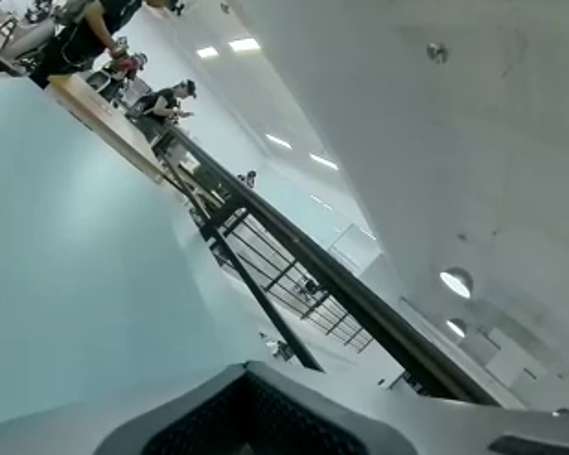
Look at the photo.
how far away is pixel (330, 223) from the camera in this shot 6103 mm
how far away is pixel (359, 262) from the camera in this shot 5957 mm
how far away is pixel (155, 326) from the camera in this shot 346 mm
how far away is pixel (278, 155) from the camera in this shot 6488 mm
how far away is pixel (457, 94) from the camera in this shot 2728 mm
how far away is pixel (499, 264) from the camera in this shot 4010 mm
